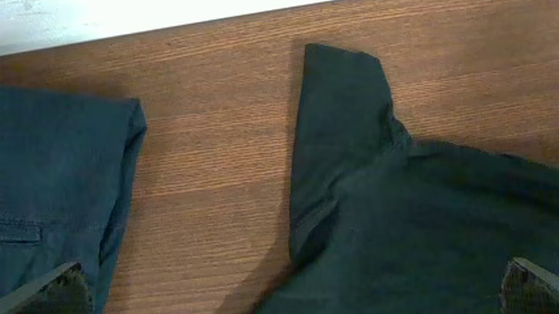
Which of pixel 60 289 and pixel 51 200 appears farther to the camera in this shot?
pixel 51 200

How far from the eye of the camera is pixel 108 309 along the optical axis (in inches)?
13.66

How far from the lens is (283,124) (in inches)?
14.07

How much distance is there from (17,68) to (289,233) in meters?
0.283

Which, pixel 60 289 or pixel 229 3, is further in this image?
pixel 229 3

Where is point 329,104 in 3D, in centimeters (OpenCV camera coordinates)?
(4.2, -4.5, 35.4)

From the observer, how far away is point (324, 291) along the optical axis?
31.6 cm

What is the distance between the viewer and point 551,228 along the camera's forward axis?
0.325 metres

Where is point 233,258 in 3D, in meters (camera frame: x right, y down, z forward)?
(-0.036, 0.080, 0.345)

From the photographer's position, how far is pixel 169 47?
37.6 centimetres

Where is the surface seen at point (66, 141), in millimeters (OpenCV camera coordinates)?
(-160, -12, 326)

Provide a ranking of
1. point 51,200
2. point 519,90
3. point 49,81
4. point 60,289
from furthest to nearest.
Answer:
point 49,81
point 519,90
point 51,200
point 60,289

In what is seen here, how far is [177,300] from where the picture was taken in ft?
1.127

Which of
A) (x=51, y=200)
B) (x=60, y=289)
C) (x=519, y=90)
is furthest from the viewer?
(x=519, y=90)

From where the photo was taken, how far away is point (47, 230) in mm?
315

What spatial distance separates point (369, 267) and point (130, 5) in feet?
0.914

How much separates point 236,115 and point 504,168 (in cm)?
22.4

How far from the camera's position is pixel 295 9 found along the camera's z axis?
0.373m

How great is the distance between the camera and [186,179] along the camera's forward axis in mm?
357

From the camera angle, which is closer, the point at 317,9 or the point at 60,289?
the point at 60,289

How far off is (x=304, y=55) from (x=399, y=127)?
0.335 ft

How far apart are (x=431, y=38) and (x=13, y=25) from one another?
344 mm

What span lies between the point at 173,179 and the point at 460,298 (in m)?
0.246
